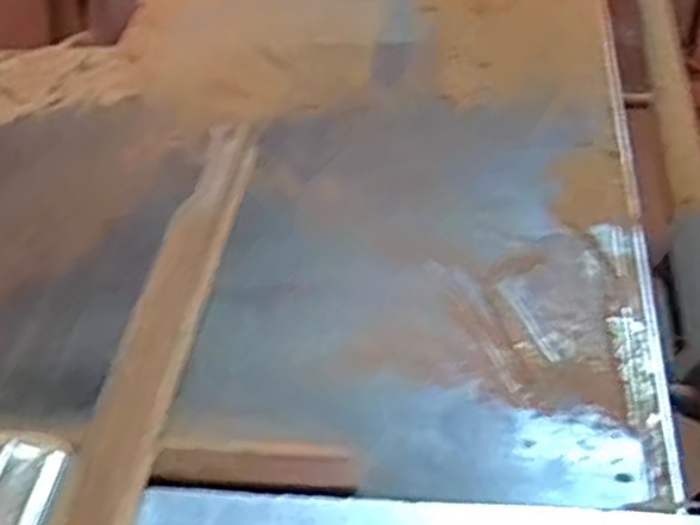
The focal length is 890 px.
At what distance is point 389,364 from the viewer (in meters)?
0.636

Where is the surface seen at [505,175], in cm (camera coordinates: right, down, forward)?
(13.5, -7.5, 77.4)

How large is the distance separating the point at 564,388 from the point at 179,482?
266mm

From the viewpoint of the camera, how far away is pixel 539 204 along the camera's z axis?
2.472 ft

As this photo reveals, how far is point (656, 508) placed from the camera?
53.6cm

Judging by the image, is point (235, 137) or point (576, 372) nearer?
point (576, 372)

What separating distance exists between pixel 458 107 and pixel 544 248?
221 millimetres

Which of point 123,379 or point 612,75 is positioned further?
point 612,75

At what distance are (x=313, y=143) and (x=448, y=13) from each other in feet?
0.825

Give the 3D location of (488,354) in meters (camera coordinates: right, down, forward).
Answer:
(0.100, 0.066, 0.636)

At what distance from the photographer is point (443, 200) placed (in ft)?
2.462

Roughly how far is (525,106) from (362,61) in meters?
0.181

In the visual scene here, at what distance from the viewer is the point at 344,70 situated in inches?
36.33

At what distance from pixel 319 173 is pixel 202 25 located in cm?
29.2

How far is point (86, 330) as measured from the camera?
0.678 m

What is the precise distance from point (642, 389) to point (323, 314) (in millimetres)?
236

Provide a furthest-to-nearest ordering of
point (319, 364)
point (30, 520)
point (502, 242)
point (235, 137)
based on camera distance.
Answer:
point (235, 137) > point (502, 242) > point (319, 364) > point (30, 520)

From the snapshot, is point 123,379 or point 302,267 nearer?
point 123,379

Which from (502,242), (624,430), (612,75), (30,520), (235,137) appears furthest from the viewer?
(612,75)

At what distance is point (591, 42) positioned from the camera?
3.023ft

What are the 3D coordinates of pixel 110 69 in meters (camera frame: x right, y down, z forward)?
(-0.251, -0.202, 0.951)

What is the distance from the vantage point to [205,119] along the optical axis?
34.24 inches

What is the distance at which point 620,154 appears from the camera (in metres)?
0.783
